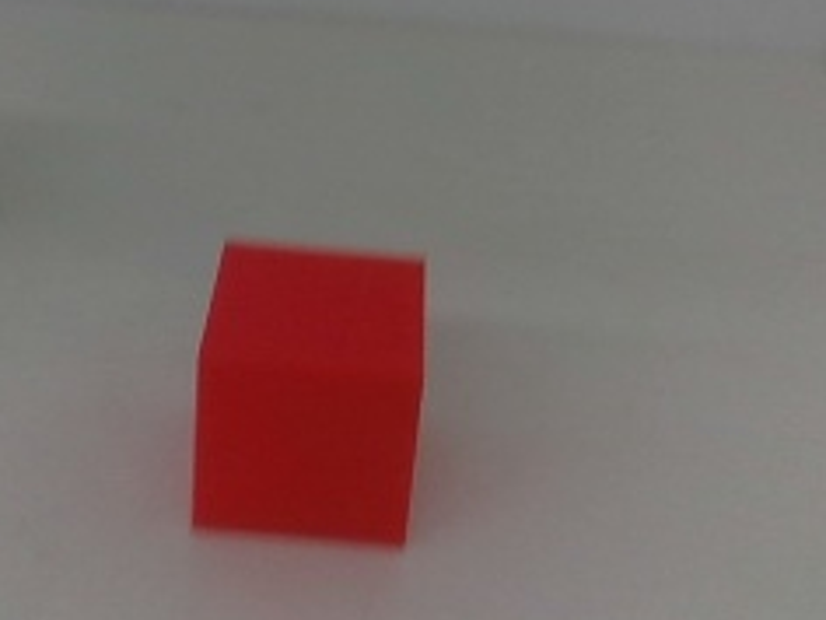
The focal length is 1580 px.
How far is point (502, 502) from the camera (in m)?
0.398
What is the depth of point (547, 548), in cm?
38.5
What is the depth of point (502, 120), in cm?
58.9
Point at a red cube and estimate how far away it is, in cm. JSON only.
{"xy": [313, 338], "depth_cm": 35.9}
